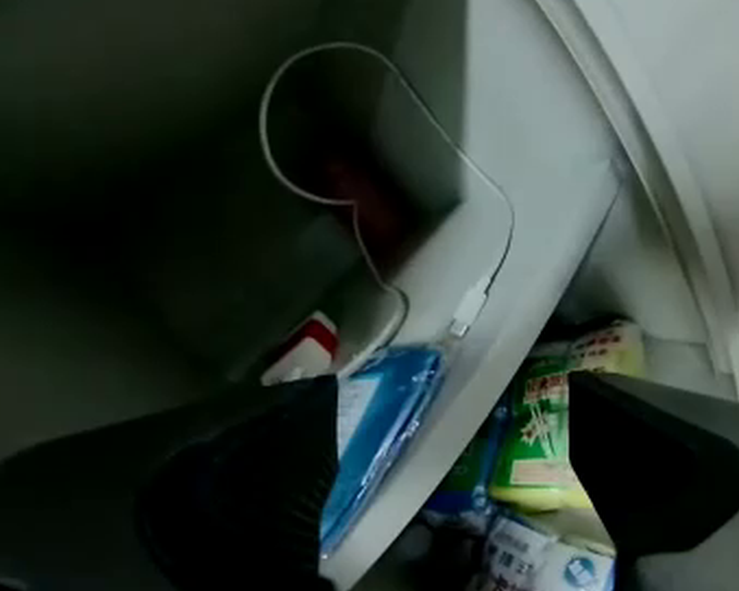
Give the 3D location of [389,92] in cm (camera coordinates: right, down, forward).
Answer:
(1.1, -18.8, 27.2)

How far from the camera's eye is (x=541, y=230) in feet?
0.555

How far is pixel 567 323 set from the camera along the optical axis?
1.134 ft

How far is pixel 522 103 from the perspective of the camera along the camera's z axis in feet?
0.591

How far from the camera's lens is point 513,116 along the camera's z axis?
0.195 meters

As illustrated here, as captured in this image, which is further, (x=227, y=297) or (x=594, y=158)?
(x=227, y=297)

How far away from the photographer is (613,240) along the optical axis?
0.694 ft

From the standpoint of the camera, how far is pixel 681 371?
21.5 cm

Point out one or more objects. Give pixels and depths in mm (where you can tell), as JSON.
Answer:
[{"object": "yellow-green packet", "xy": [541, 435], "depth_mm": 249}, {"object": "blue packet", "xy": [380, 421], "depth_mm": 133}, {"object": "blue-and-white packet", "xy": [541, 585]}, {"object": "white cable", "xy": [469, 308]}, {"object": "small red-and-white box", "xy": [304, 347], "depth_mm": 256}]

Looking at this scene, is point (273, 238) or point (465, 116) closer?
point (465, 116)

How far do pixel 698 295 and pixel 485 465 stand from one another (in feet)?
0.744

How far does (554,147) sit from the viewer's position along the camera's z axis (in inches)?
7.39

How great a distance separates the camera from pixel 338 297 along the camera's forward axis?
396 millimetres

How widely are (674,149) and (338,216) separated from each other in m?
0.389

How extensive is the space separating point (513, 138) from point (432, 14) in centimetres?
11.0

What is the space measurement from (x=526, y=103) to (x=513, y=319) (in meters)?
0.150

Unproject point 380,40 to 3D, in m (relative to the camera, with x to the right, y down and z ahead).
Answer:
(-0.002, -0.211, 0.227)

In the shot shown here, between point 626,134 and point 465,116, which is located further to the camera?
point 465,116
